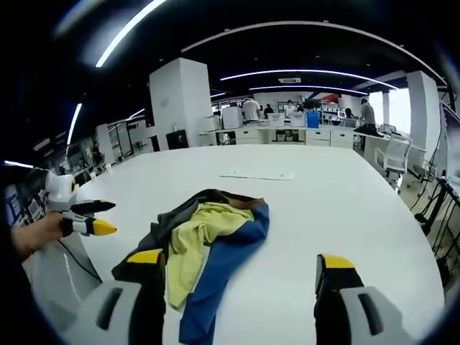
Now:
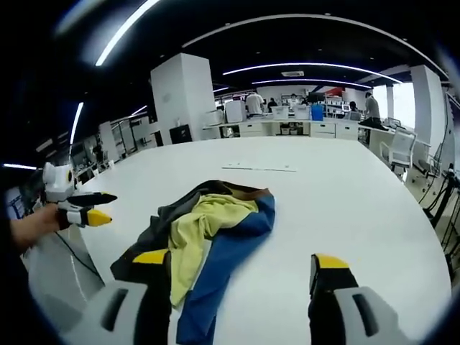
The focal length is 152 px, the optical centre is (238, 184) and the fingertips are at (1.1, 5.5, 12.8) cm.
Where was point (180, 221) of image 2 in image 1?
[180, 229]
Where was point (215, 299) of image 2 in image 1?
[214, 301]
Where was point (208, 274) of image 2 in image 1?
[208, 278]
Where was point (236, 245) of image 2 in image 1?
[233, 251]
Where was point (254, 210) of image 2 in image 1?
[249, 218]
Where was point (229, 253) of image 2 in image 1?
[227, 259]
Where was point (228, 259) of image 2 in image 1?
[226, 265]
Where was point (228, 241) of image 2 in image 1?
[226, 247]
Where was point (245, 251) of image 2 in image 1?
[242, 257]
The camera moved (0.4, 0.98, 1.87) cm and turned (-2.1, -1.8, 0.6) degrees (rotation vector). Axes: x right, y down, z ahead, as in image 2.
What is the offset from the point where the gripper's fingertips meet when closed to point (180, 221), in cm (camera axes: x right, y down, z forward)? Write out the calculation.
Match in image 1: (180, 229)
Lens distortion: small
Without the rotation = (180, 229) rotated by (2.1, 1.8, -0.6) degrees = (186, 223)
Disparity in x = 186 - 180 = 6 px, too small to triangulate
Depth by eye ≈ 25.9 cm
Right of the camera ≈ -10.8 cm
Down from the camera ≈ 6.9 cm
Offset = (right, down, depth) - fingertips = (-10.8, 6.9, 25.9) - (1.1, 5.5, 12.8) = (-11.9, 1.4, 13.1) cm
Is that point where the fingertips would close? no
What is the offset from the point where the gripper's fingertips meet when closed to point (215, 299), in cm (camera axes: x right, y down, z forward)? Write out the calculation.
Match in image 1: (214, 301)
Lens distortion: too large to triangulate
Depth by eye ≈ 16.0 cm
Right of the camera ≈ -3.0 cm
Down from the camera ≈ 15.5 cm
Offset = (right, down, depth) - fingertips = (-3.0, 15.5, 16.0) - (1.1, 5.5, 12.8) = (-4.1, 10.0, 3.2) cm
Is that point where the fingertips would close? no
